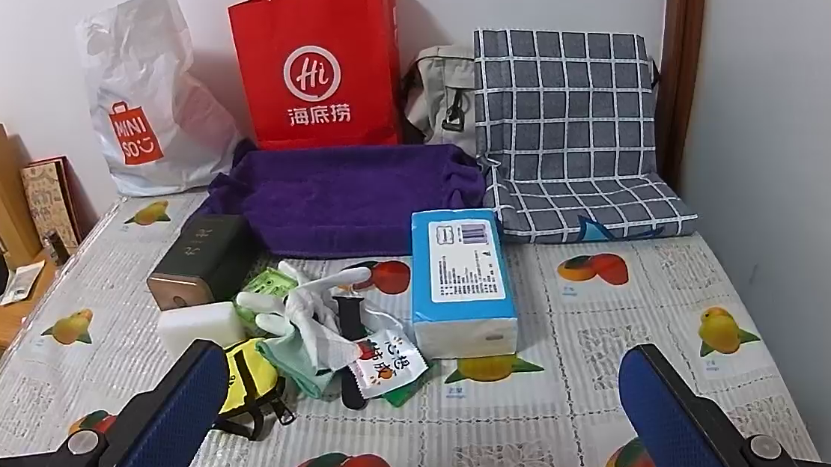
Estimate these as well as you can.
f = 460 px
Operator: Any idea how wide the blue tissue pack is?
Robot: 3.5 inches
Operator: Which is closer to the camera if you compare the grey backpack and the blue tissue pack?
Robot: The blue tissue pack
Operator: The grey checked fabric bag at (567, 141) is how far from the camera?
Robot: 24.4 inches
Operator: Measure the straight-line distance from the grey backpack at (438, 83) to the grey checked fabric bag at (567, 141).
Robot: 8.1 inches
